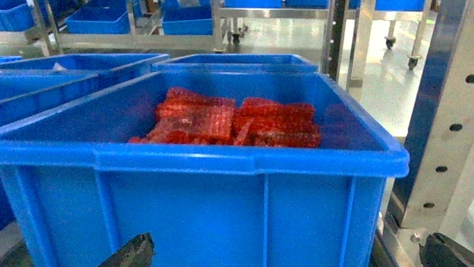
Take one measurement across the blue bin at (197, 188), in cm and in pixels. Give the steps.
True size ≈ 30.4 cm
Edge pixels: (3, 182), (381, 194)
Size in pixels = √((381 − 3)² + (194 − 182)²) = 378 px
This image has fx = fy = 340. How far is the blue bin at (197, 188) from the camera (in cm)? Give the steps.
Depth = focal length × true size / size in pixels = 340 × 30.4 / 378 = 27.3 cm
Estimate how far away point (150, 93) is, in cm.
61.3
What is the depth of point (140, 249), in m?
0.089
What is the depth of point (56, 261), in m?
0.309
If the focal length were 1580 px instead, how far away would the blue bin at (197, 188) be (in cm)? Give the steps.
Depth = focal length × true size / size in pixels = 1580 × 30.4 / 378 = 127.1 cm
